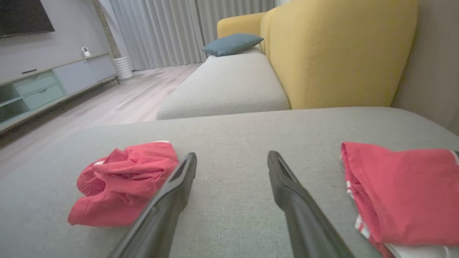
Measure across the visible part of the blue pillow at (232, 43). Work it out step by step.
Real size ≈ 54.2 cm
Endpoints: (206, 52), (259, 36)
Size in pixels = √((259 − 206)² + (52 − 36)²) = 55 px
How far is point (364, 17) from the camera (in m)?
0.444
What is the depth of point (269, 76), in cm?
89.3
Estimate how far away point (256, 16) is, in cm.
244.2
